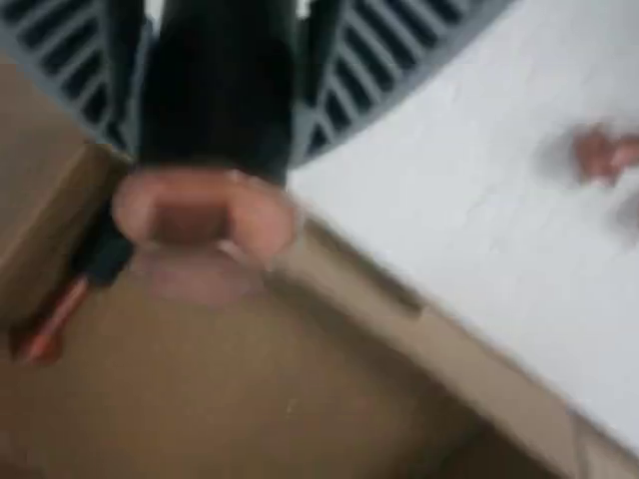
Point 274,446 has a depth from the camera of 0.26 m.
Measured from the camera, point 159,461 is 0.25 m away.
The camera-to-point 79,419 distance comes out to 0.26 m.
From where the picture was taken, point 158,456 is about 0.25 m away.
